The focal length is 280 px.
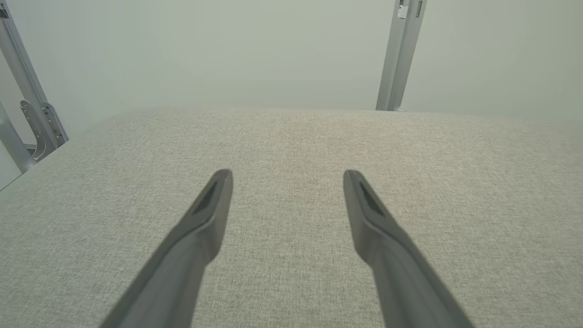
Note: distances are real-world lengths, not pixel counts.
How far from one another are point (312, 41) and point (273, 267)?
58.3 centimetres

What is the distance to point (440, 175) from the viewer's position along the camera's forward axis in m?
0.280

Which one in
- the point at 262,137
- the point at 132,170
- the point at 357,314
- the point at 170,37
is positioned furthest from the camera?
the point at 170,37

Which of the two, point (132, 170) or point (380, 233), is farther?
point (132, 170)

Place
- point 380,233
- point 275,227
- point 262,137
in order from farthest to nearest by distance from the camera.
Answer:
point 262,137 → point 275,227 → point 380,233

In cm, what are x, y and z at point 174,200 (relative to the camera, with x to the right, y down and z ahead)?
(-10.4, 3.3, 24.6)

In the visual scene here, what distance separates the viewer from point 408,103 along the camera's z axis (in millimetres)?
761

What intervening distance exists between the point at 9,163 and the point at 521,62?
1.283 meters

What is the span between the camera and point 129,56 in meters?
0.650

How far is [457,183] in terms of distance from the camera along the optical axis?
27.0cm

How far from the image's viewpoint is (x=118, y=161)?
0.297 metres

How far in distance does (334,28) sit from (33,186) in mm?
613

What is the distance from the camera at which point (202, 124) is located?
370 mm

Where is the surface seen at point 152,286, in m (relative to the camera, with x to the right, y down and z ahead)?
(-0.032, 0.029, 0.063)

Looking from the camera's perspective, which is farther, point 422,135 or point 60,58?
point 60,58

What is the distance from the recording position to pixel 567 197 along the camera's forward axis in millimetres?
259

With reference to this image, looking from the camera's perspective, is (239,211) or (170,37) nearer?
(239,211)

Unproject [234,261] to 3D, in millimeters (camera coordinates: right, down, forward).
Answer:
(-41, 70, 199)

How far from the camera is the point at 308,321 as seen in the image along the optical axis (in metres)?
0.169

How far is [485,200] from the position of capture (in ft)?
0.827

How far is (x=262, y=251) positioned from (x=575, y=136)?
0.457m

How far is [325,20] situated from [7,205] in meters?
0.627

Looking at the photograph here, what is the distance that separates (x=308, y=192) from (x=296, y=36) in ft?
1.641
